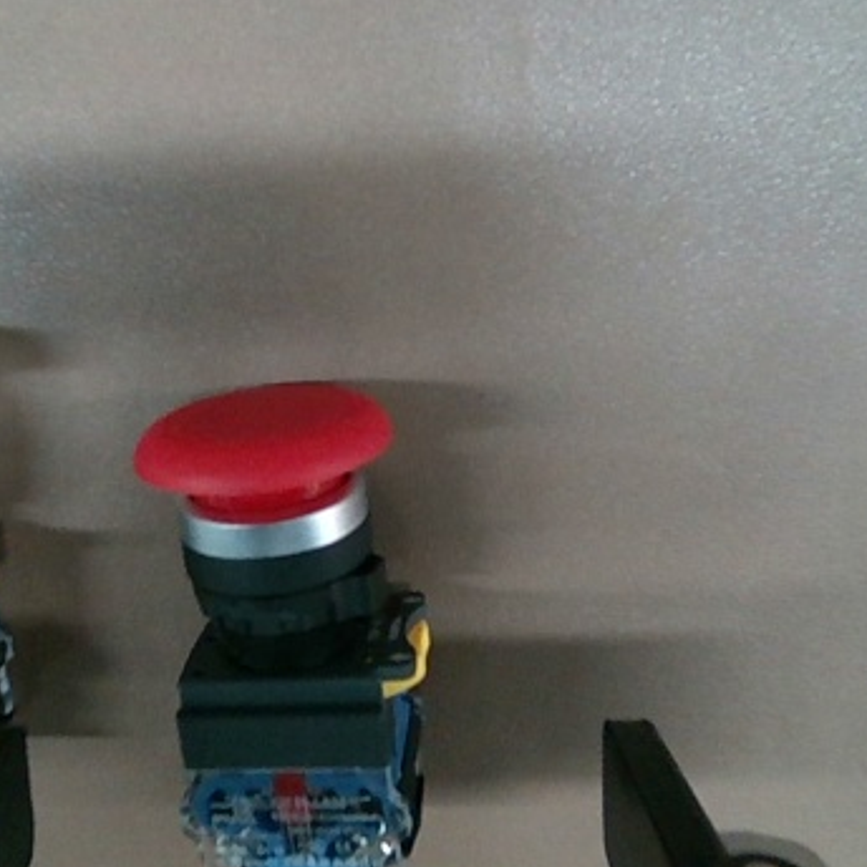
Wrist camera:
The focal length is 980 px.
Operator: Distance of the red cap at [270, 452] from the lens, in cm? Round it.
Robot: 14cm
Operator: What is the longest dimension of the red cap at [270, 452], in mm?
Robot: 39mm
